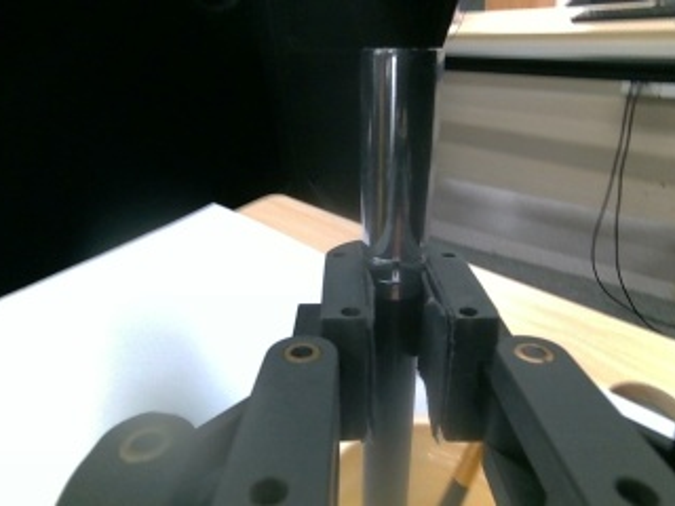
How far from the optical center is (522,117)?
135.7cm

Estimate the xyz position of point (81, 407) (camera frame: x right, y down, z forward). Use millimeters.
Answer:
(-195, 118, 353)

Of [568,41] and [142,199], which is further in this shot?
[568,41]

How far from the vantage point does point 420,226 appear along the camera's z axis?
8.7 centimetres

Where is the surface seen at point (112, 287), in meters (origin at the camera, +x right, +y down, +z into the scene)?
(-0.240, 0.037, 0.496)

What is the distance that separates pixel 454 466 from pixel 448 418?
11.2 centimetres

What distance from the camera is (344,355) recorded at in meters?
0.08

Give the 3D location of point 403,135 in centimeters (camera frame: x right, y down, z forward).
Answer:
(1.2, -2.1, 8.1)

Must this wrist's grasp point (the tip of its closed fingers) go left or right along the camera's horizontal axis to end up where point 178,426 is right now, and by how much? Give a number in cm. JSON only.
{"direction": "left", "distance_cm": 3.2}

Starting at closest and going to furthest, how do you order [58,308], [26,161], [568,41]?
1. [58,308]
2. [26,161]
3. [568,41]

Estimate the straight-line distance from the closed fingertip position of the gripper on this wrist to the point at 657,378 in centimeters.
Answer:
32.4

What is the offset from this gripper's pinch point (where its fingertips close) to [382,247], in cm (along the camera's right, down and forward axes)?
(-0.3, -0.7, -2.2)

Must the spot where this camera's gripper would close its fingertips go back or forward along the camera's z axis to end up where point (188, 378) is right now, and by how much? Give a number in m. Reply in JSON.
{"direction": "forward", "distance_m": 0.253}

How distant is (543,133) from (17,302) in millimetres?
1333

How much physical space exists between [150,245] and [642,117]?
120.8cm

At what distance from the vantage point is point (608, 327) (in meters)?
0.38

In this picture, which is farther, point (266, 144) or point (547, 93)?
point (547, 93)

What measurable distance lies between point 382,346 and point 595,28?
1.37m

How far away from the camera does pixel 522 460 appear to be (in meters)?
0.06

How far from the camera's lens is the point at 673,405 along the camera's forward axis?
0.31m

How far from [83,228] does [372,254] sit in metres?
0.85

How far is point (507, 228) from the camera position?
1.60m

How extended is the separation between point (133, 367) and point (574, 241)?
141.3 cm

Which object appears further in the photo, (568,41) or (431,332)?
(568,41)

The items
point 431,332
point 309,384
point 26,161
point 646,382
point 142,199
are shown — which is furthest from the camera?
point 142,199

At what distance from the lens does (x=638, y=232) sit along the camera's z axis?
129.4cm

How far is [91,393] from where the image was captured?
0.36 meters
